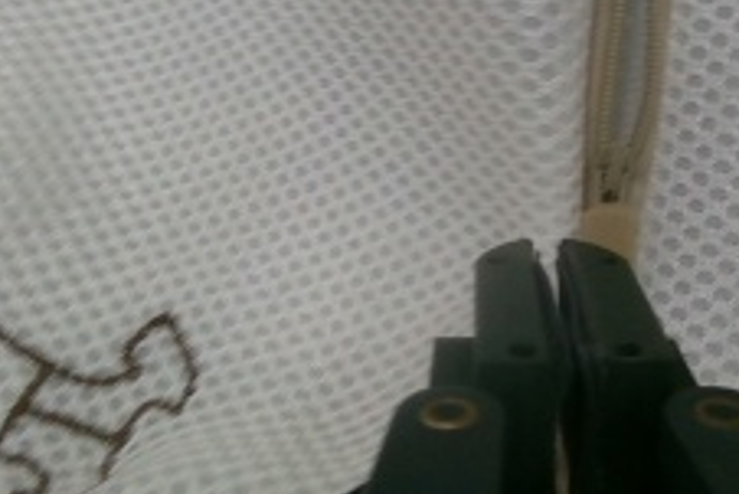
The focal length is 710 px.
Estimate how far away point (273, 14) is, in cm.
14.3
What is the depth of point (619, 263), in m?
0.10
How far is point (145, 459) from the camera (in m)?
0.10
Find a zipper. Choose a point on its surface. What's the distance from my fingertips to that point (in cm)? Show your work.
Where the fingertips would meet: pixel (538, 302), depth ≈ 11.4 cm
Zipper: pixel (629, 37), depth ≈ 11.8 cm
Ahead = object depth - fingertip depth = 11.8 - 11.4 = 0.4 cm
Right of the fingertips ≈ 1.6 cm
Down from the fingertips ≈ -4.4 cm
Straight-line distance = √(ahead² + right² + down²) = √(0.4² + 1.6² + (-4.4)²) = 4.7 cm
